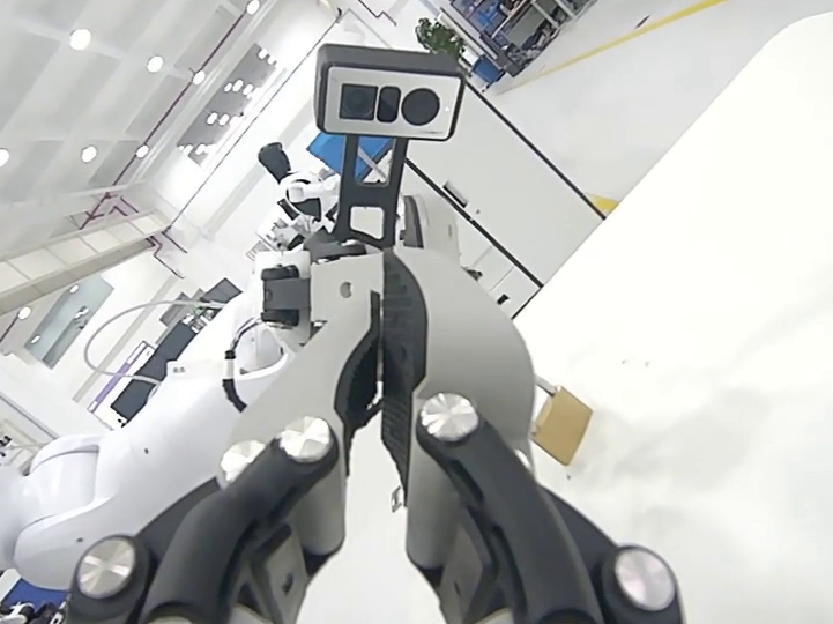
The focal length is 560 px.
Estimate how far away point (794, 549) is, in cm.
21.7
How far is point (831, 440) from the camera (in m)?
0.235
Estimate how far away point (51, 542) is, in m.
0.430
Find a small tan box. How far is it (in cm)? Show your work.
Position in the image: (562, 422)
Opposite edges: (548, 453), (575, 397)
Size in the image = √((575 − 548)² + (453 − 397)²) = 62 px
Real size ≈ 4.6 cm
Distance = focal length × real size / size in the image = 560 × 4.6 / 62 = 41.5 cm
